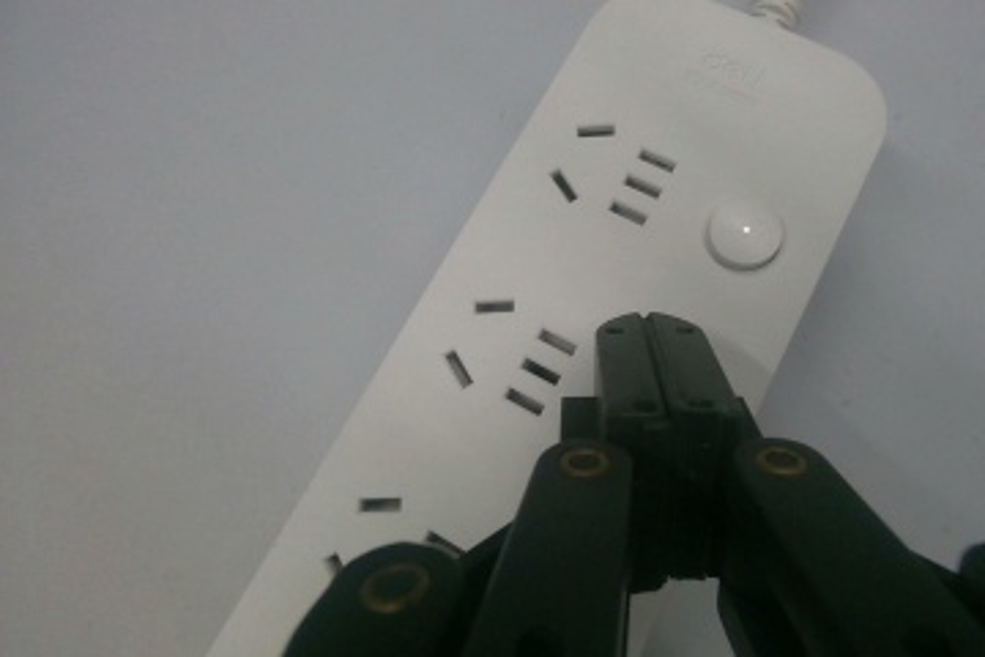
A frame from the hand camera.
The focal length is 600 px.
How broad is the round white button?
0.014 meters
